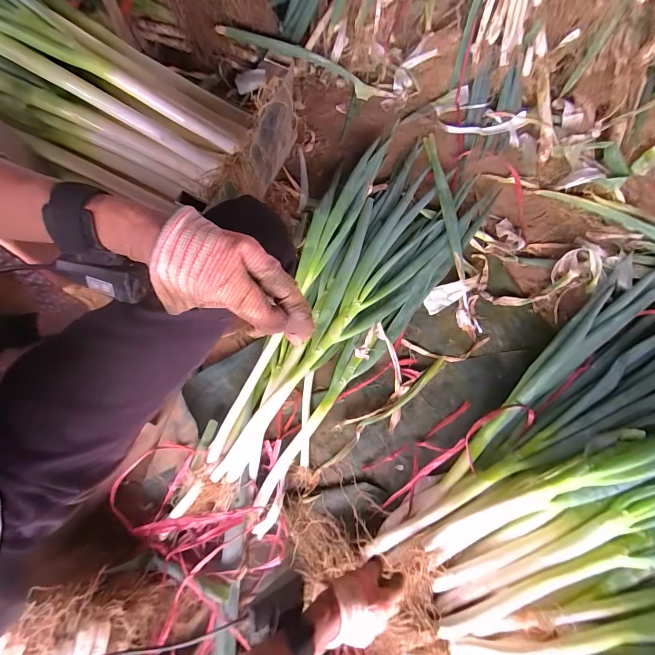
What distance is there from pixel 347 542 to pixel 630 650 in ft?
1.46

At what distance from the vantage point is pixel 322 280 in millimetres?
673

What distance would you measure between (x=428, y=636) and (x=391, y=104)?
1079mm

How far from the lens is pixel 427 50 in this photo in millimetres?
822

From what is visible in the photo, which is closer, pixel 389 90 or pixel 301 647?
pixel 301 647

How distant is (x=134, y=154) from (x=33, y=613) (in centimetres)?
63.9

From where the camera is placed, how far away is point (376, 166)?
30.56 inches

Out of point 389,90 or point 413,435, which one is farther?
point 389,90

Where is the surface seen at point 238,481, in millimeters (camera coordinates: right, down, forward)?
(-153, 265, 579)

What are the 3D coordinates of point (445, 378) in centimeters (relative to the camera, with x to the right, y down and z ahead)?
(24.5, 10.5, 69.6)

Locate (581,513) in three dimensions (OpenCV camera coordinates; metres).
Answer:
(0.416, 0.305, 0.550)

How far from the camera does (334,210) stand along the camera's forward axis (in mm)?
672

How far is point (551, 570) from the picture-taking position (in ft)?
1.69

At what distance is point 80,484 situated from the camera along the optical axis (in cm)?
29.9

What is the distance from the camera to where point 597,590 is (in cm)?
53.1

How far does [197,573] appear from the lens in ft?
1.78

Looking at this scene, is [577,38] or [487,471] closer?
[487,471]

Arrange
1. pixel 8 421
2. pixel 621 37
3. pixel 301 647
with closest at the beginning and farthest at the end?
pixel 8 421
pixel 301 647
pixel 621 37

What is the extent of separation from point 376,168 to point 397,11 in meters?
0.37

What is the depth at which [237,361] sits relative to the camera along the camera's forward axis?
67.7 cm

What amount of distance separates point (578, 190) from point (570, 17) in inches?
14.55

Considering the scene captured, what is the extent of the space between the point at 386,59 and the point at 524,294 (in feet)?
2.24

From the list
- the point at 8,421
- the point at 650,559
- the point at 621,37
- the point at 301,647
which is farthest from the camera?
the point at 621,37
